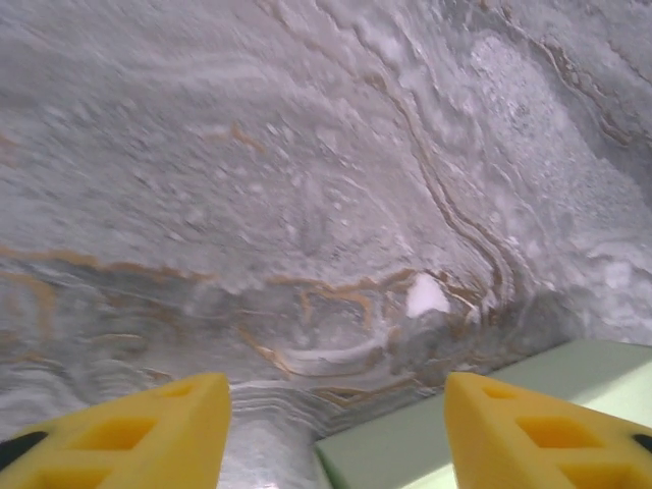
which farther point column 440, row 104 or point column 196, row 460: Point column 440, row 104
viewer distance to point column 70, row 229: 11.6 cm
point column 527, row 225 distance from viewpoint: 19.5 cm
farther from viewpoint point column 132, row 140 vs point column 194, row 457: Point column 132, row 140
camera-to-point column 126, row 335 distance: 12.1 cm
